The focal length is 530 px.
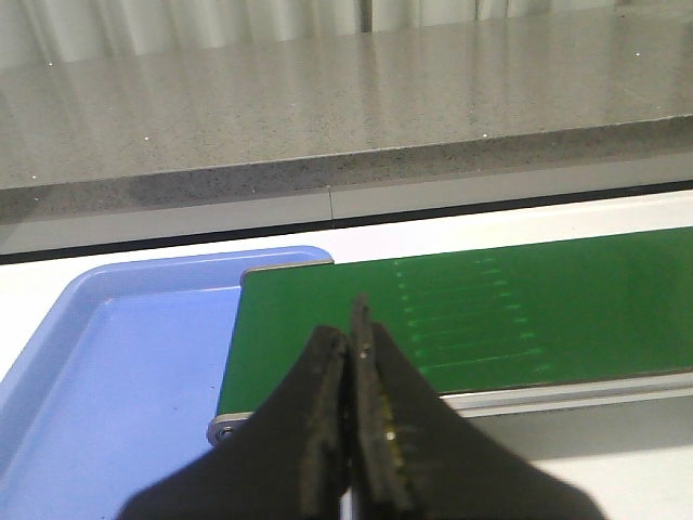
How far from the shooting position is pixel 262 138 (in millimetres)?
649

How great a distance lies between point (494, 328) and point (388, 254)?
0.747 ft

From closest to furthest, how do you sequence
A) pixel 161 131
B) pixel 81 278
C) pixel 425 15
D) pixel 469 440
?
pixel 469 440 < pixel 81 278 < pixel 161 131 < pixel 425 15

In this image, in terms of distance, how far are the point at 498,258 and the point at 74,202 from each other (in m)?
0.463

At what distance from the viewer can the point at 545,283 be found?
1.326 ft

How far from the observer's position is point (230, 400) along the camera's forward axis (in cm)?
33.8

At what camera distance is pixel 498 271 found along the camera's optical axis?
1.388 feet

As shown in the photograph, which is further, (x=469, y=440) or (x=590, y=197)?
(x=590, y=197)

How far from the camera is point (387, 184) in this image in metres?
0.618

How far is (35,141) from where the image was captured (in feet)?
2.311

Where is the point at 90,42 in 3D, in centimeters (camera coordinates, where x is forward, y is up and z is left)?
(105.6, 38.3, 50.3)

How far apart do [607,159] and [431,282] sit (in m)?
0.327

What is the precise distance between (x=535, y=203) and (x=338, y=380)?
60.5 cm

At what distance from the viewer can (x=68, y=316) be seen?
496mm

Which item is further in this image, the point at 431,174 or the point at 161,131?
the point at 161,131

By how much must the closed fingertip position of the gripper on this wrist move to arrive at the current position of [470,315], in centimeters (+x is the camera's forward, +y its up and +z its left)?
(26.6, -2.2, -8.9)

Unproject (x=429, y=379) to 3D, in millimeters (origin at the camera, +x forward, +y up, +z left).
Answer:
(337, -89, -52)

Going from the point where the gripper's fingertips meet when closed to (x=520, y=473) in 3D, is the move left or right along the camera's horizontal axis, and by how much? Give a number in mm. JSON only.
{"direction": "right", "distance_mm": 20}

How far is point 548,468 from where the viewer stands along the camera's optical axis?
14.02 inches

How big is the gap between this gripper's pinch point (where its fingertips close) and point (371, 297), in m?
0.297

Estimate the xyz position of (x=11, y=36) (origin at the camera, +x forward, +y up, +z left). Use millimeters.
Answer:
(1043, 392, 651)

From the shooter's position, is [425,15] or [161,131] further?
[425,15]

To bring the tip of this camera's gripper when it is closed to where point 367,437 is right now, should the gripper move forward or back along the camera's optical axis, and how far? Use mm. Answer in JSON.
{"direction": "back", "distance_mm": 25}

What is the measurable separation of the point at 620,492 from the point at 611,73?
591 mm

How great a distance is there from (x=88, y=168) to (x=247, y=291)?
0.999 feet

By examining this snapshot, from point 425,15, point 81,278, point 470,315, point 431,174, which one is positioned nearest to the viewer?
point 470,315

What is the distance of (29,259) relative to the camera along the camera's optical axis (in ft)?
2.097
